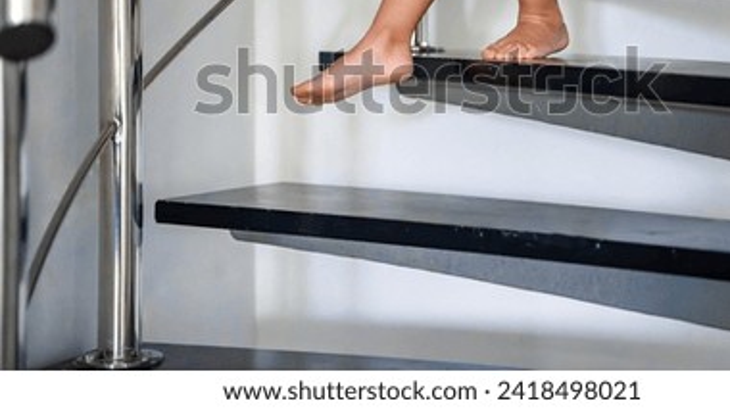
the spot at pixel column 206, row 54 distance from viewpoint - 263 cm
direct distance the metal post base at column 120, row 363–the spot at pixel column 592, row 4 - 91 cm
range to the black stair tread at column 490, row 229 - 190 cm
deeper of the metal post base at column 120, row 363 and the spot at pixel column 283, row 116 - the spot at pixel column 283, row 116
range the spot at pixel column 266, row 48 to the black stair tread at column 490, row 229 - 93 cm
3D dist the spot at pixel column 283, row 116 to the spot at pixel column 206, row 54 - 18 cm
